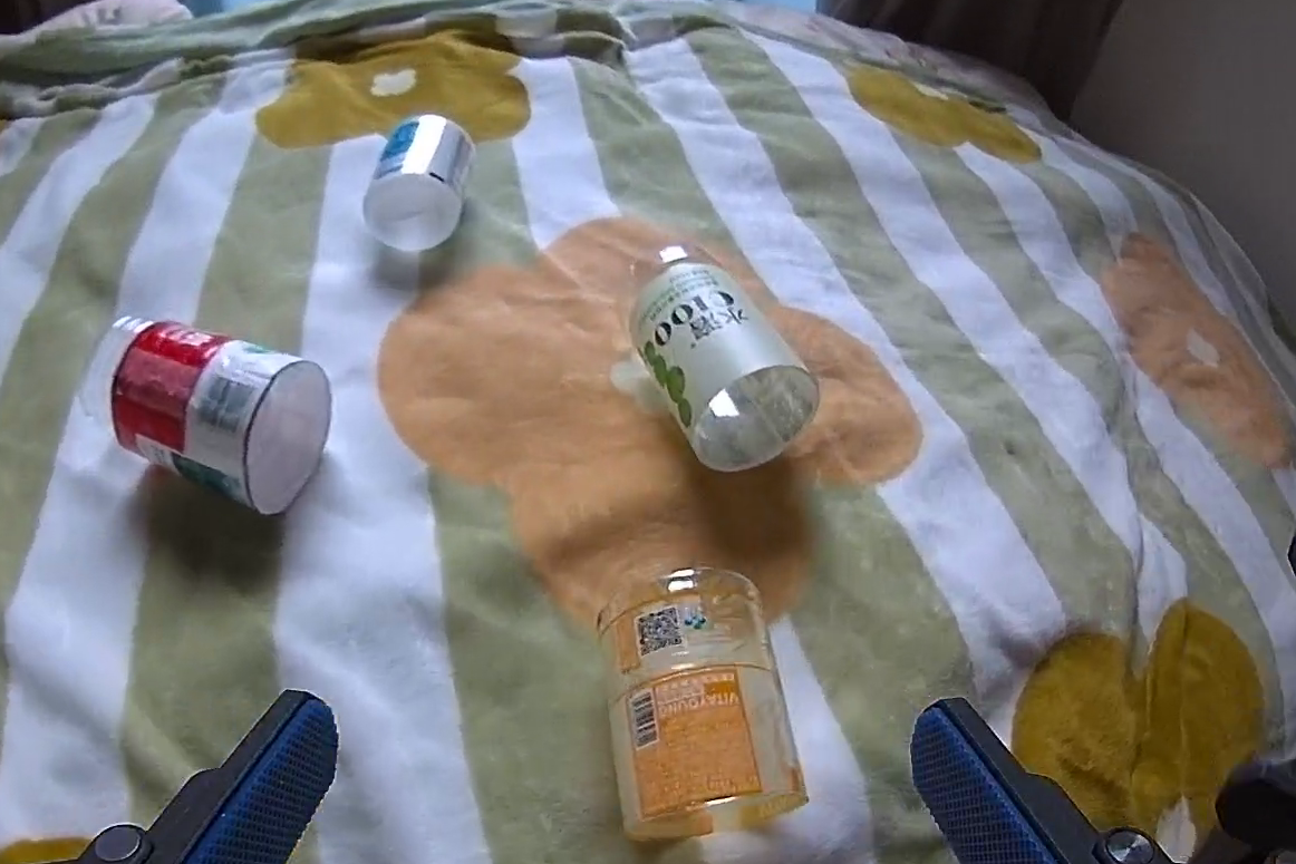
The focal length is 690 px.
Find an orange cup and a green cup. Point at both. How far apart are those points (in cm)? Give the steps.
Orange cup: at (703, 716), depth ~ 19.7 cm
Green cup: at (723, 359), depth ~ 28.8 cm
Offset in the image plane ~ 12.7 cm
Depth offset = 28.8 - 19.7 = 9.1 cm
Straight-line distance = sqrt(offset in the image plane**2 + depth offset**2) = sqrt(12.7**2 + 9.1**2) = 15.6 cm
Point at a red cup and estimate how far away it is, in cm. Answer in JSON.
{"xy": [215, 409], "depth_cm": 23.7}
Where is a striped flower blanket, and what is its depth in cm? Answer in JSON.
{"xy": [450, 671], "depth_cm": 24.8}
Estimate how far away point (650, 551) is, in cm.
29.5
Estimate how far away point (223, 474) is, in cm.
24.6
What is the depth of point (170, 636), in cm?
23.3
